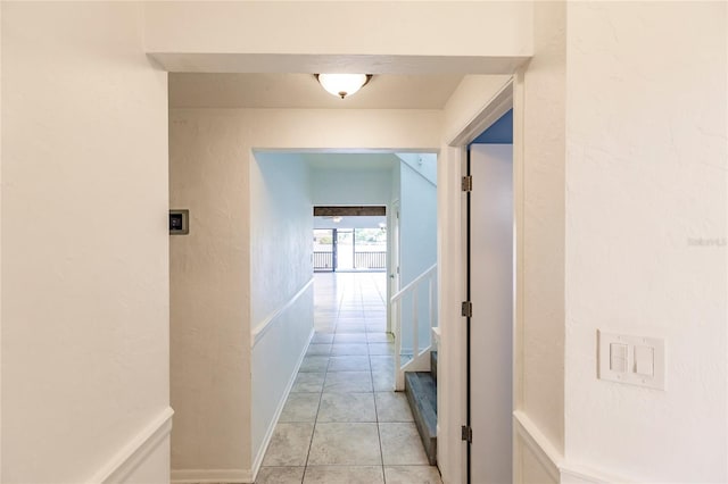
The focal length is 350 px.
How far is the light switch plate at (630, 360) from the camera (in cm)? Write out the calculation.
Opposite edges: (597, 360), (664, 360)
Actual span ≈ 16.4 cm
Apparent span = 664 − 597 = 67 px
Distance from the camera = focal length × actual span / apparent span = 350 × 16.4 / 67 = 85.7 cm
